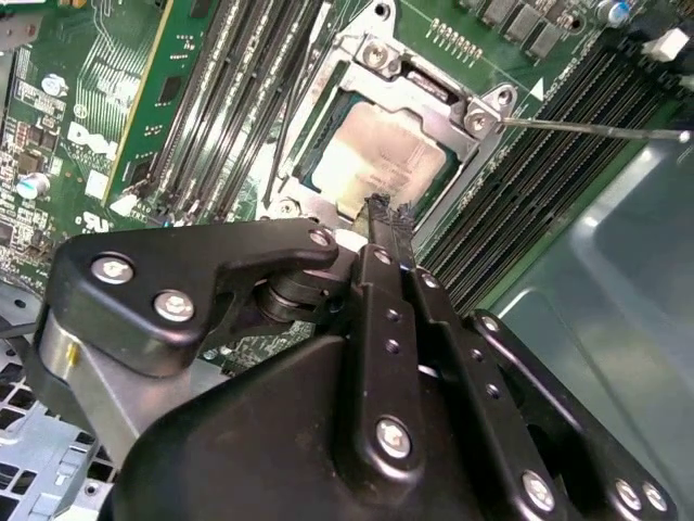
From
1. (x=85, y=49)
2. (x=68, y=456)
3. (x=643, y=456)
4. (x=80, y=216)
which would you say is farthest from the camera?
(x=68, y=456)

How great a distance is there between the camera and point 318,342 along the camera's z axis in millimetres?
87

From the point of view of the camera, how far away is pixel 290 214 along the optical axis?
0.18 metres

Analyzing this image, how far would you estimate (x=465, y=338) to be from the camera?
0.10 meters

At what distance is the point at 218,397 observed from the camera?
0.07m

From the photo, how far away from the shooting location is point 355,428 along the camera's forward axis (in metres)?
0.06

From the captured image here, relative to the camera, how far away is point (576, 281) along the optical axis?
179mm

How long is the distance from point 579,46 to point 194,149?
14.9 centimetres

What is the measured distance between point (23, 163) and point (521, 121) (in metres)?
0.19

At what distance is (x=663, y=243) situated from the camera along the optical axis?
6.01 inches

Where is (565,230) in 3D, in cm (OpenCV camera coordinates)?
(10.0, -1.3, 19.5)

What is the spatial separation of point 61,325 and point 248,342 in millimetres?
162

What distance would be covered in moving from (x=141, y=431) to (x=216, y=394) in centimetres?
1.1

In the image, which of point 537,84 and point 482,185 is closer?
point 537,84

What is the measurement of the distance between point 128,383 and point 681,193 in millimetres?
185

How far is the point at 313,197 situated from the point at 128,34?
8.8 cm

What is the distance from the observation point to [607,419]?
0.463 ft

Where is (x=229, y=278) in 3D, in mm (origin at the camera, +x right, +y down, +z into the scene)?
(-24, 4, 89)

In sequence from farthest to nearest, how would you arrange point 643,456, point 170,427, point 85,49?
1. point 85,49
2. point 643,456
3. point 170,427

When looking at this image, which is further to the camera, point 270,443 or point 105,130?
point 105,130

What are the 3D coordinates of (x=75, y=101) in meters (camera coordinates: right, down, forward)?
(-0.103, -0.060, 0.163)

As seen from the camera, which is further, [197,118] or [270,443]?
[197,118]

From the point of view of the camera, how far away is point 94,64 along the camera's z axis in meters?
0.16
